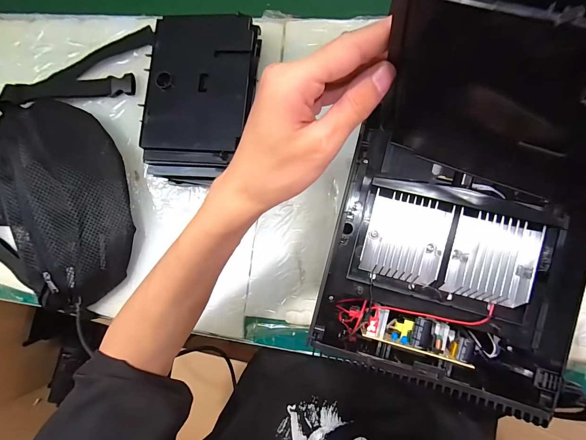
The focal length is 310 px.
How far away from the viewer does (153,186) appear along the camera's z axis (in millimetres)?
438

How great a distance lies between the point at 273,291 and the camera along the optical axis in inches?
15.91

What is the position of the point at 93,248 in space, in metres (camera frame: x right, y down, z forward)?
(-0.262, 0.038, 0.414)

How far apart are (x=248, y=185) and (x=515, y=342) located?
274 mm

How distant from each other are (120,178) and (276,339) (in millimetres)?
297

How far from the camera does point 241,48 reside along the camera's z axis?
38.2cm

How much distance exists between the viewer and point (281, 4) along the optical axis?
0.622 m

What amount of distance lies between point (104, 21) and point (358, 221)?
0.482 meters

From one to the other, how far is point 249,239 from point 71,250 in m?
0.221

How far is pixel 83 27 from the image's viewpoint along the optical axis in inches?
18.72

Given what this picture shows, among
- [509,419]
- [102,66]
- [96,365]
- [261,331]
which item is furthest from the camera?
[509,419]

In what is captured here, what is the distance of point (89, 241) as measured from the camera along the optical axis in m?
0.406

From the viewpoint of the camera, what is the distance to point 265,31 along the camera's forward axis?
0.423 meters

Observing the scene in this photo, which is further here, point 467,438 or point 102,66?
point 102,66

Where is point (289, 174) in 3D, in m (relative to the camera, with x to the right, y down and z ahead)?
(-0.002, -0.027, 0.184)

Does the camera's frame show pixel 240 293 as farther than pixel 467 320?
Yes

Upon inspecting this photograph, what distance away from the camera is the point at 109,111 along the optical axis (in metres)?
0.456

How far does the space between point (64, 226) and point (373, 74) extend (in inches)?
15.66

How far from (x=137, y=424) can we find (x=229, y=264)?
20.3 centimetres

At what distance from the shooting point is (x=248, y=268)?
411mm

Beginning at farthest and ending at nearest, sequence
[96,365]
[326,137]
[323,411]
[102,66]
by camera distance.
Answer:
[102,66]
[323,411]
[96,365]
[326,137]

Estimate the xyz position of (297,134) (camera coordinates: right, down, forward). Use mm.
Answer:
(2, -47, 175)

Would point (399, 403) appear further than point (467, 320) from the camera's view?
Yes
